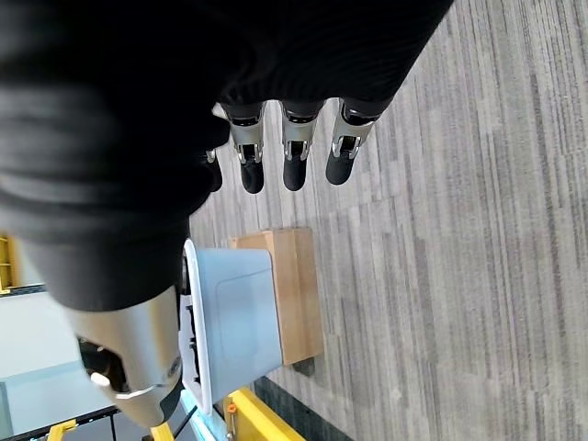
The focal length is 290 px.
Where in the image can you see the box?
(235, 321)

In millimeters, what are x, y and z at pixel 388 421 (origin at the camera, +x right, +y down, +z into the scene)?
(297, 513, 802)

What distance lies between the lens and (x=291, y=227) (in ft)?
3.442

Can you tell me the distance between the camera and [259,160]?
16.9 centimetres

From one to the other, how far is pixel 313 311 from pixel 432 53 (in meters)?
0.781

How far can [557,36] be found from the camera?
0.436 m

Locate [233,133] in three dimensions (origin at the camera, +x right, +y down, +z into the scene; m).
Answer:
(-0.023, -0.050, 0.144)

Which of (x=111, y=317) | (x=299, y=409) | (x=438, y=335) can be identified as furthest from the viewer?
(x=299, y=409)

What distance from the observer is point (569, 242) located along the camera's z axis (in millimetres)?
463

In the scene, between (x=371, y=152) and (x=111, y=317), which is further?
(x=371, y=152)

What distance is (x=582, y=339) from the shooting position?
46.6cm

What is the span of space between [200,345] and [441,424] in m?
0.626

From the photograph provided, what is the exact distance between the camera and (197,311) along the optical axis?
800mm

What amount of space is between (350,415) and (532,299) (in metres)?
0.640

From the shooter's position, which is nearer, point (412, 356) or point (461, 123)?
point (461, 123)

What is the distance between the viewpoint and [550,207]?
1.555 ft

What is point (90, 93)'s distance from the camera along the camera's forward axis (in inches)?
1.74

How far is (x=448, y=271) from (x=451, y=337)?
0.492 feet
